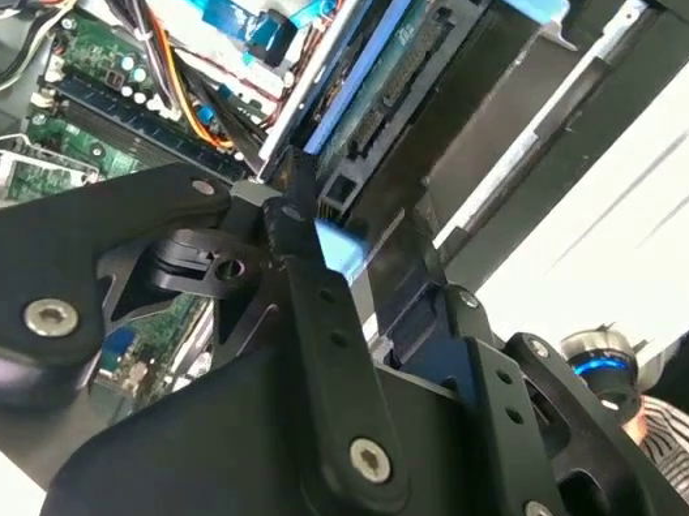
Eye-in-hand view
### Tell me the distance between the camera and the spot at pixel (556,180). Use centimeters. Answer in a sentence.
The depth is 19.0 cm.

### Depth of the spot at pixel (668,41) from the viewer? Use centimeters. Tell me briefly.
16.5 cm.

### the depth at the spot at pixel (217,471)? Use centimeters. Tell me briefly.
Around 6.1 cm.

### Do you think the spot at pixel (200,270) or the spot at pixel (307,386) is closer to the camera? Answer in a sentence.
The spot at pixel (307,386) is closest.

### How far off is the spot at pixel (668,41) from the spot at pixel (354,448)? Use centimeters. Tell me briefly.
About 17.0 cm.

